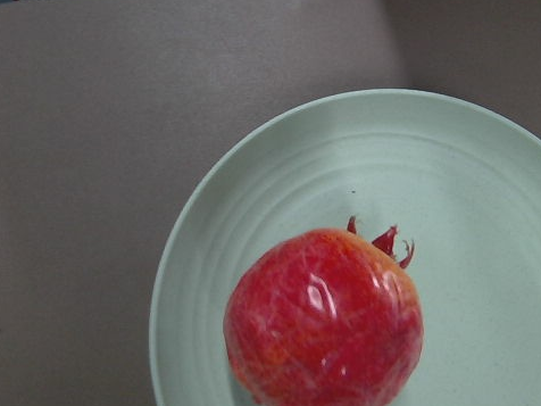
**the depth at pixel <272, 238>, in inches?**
10.3in

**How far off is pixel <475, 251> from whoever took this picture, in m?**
0.267m

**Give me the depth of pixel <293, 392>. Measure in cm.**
18.8cm

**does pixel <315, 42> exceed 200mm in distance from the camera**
yep

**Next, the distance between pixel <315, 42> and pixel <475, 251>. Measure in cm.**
14.2cm

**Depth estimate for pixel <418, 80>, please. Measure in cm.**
28.9cm

